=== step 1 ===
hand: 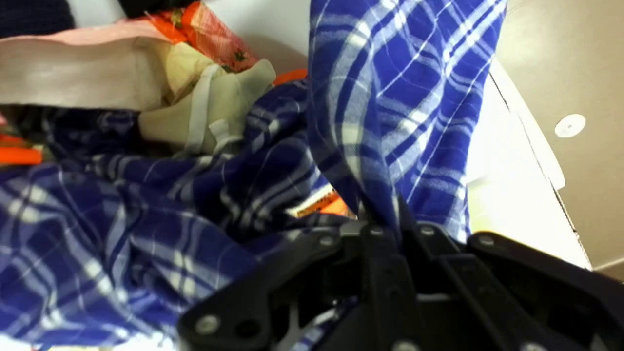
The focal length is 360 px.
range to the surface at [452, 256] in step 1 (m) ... 0.105
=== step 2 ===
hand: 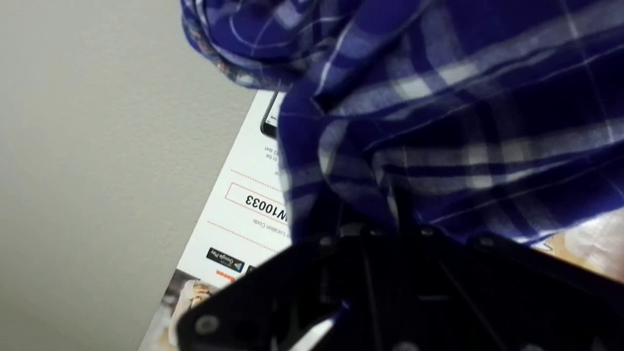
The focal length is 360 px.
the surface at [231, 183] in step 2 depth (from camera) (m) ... 0.606
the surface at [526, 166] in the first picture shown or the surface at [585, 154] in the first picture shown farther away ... surface at [585, 154] in the first picture shown
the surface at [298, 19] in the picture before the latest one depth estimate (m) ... 0.401
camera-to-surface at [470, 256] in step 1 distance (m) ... 0.105
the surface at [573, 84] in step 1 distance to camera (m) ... 1.575
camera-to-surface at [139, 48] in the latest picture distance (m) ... 0.626
